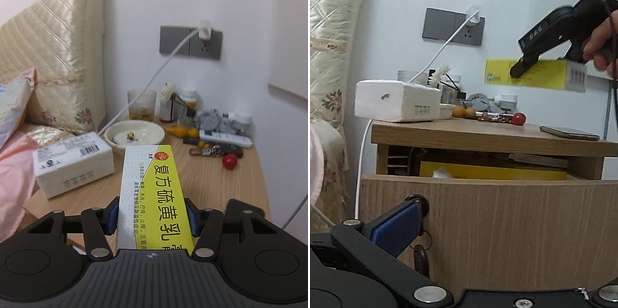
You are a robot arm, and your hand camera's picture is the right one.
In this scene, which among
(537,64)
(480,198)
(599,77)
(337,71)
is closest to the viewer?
(480,198)

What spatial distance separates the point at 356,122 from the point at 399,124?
443 mm

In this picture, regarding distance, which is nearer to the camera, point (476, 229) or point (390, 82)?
point (476, 229)

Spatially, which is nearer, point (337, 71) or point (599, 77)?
point (337, 71)

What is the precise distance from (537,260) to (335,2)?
0.683m

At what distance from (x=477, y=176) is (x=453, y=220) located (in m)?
0.227

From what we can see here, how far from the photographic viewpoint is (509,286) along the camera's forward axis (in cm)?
30.5

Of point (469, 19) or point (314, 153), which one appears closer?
point (314, 153)

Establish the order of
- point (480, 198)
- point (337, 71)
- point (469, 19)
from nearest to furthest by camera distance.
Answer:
1. point (480, 198)
2. point (337, 71)
3. point (469, 19)

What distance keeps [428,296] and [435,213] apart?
0.209m

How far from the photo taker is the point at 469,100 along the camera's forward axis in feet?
2.668

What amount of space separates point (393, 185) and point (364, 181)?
2.5 centimetres

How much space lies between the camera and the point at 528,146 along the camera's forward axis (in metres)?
0.453

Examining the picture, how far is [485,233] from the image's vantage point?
287mm

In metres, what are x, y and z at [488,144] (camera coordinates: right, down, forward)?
(0.034, -0.013, 0.438)

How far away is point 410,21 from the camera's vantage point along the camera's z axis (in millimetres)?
803

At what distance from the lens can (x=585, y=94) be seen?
3.165 ft

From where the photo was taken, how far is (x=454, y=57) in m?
0.850

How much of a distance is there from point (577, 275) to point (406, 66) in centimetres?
68.6

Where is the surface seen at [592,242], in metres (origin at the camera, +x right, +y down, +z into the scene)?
(0.139, 0.101, 0.321)

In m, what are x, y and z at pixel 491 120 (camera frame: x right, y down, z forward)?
(0.062, -0.077, 0.717)

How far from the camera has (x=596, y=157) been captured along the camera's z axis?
512mm

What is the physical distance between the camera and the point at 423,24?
2.663 feet
